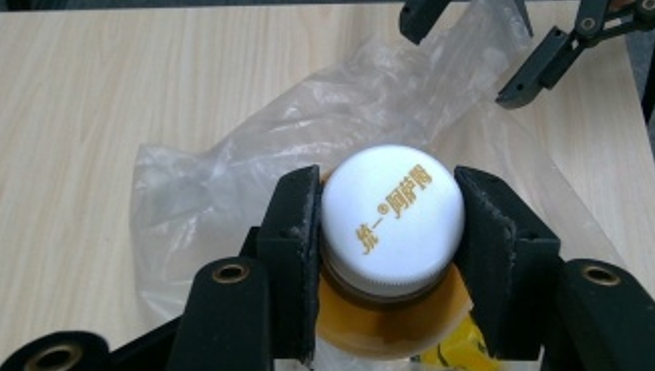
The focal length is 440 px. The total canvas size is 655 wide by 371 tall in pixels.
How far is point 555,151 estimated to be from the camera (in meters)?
0.305

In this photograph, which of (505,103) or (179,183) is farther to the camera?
(179,183)

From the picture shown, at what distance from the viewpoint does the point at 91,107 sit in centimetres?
36.1

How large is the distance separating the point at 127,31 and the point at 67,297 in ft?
0.738

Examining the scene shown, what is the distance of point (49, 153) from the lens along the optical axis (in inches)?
13.82

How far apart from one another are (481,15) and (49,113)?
1.141 feet

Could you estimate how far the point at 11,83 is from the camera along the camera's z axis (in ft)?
1.244

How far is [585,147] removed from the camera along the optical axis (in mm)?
304

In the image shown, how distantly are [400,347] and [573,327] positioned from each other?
0.045 meters

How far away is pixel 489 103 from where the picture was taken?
0.303 m

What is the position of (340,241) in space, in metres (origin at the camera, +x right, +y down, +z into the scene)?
(0.003, 0.011, 0.088)

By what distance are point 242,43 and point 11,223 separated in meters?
0.222

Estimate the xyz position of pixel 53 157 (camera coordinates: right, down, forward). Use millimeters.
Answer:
(-213, -22, 349)

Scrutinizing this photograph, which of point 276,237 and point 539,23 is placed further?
point 539,23

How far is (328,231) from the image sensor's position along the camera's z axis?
0.090 metres

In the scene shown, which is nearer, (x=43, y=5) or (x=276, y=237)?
(x=276, y=237)

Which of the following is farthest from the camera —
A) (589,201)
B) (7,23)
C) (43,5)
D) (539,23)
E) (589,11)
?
(43,5)

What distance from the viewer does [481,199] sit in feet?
0.283

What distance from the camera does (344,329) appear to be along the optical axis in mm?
100

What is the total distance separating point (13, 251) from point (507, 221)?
1.185 feet

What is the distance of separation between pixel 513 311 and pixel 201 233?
19.2 cm

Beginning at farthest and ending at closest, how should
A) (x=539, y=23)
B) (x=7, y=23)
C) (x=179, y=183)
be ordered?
(x=7, y=23), (x=539, y=23), (x=179, y=183)

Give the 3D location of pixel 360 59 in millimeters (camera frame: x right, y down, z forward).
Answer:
(26, -97, 330)
